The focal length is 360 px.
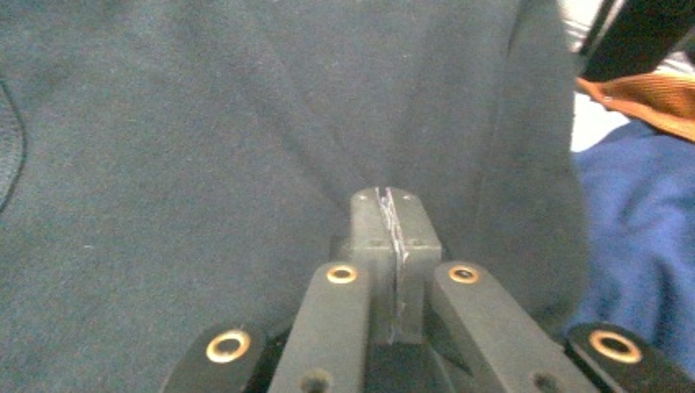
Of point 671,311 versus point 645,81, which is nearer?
point 671,311

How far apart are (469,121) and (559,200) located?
0.177 feet

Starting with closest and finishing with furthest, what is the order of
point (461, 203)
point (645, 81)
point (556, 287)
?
point (556, 287), point (461, 203), point (645, 81)

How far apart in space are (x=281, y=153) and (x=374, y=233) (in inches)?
3.50

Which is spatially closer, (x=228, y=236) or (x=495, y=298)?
(x=495, y=298)

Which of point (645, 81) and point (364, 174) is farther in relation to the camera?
point (645, 81)

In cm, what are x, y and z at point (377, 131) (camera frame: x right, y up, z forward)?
(1.4, 3.0, 16.5)

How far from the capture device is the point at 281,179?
16.1cm

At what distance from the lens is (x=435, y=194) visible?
0.163 m

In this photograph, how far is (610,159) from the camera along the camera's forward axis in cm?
21.5

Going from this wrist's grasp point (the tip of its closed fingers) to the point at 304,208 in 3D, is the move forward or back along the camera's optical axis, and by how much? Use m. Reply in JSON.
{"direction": "forward", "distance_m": 0.043}

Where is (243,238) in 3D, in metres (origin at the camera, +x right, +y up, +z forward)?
(-0.043, -0.017, 0.145)

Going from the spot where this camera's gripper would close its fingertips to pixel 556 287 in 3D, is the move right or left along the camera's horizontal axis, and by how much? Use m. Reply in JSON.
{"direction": "right", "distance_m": 0.073}

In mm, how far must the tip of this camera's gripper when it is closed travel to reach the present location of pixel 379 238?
28

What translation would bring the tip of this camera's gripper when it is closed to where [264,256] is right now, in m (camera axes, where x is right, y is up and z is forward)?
(-0.043, -0.016, 0.027)

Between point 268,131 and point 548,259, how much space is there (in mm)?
135

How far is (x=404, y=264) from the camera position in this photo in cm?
8.0

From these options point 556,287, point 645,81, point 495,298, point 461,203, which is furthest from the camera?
point 645,81

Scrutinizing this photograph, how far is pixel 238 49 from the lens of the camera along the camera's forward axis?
0.166m

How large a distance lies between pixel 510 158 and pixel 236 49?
0.138 m

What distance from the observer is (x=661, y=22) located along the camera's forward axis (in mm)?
322

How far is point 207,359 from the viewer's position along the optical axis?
5.5 centimetres

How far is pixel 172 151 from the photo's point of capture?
0.154 metres

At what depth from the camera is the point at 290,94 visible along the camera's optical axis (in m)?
0.167

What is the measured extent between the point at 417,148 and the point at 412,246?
3.65 inches

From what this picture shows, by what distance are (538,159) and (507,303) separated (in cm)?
12.1

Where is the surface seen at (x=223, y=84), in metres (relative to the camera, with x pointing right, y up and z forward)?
(-0.058, 0.052, 0.166)
